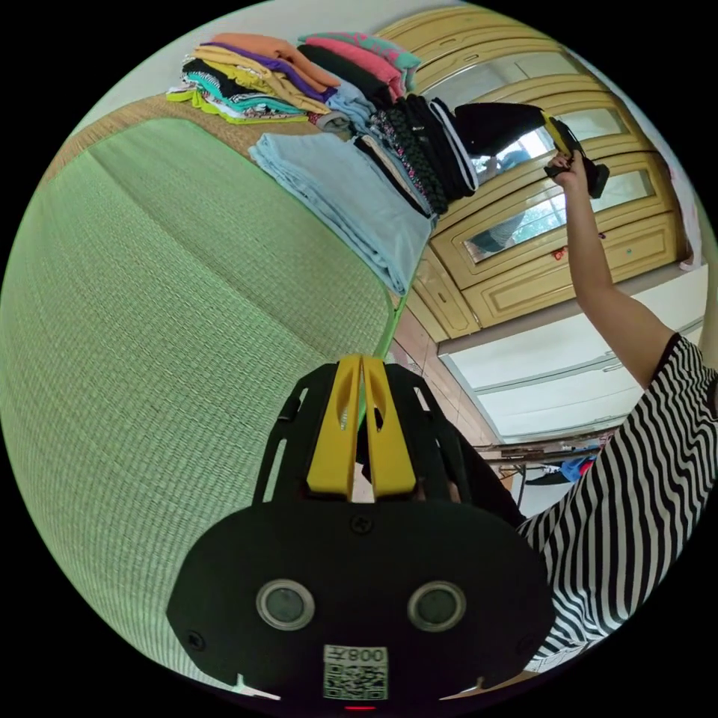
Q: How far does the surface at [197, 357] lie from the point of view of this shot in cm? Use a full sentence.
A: From the look of it, the surface at [197, 357] is 20.5 centimetres from the camera.
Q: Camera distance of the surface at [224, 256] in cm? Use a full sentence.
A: From where the picture was taken, the surface at [224, 256] is about 24.3 centimetres away.
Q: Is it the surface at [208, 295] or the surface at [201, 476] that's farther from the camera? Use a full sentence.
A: As for the surface at [208, 295] and the surface at [201, 476], the farther away is the surface at [208, 295].
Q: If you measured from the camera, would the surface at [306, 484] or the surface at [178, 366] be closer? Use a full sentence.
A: Comparing how far the surface at [306, 484] and the surface at [178, 366] are from the camera, the nearer is the surface at [306, 484].
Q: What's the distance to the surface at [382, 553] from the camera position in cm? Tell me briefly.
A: The scene depth at the surface at [382, 553] is 4.0 centimetres.
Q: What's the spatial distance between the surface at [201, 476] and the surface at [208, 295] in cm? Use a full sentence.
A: The distance separating the surface at [201, 476] and the surface at [208, 295] is roughly 22.3 centimetres.
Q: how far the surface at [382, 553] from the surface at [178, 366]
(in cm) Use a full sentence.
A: The surface at [382, 553] and the surface at [178, 366] are 26.7 centimetres apart.
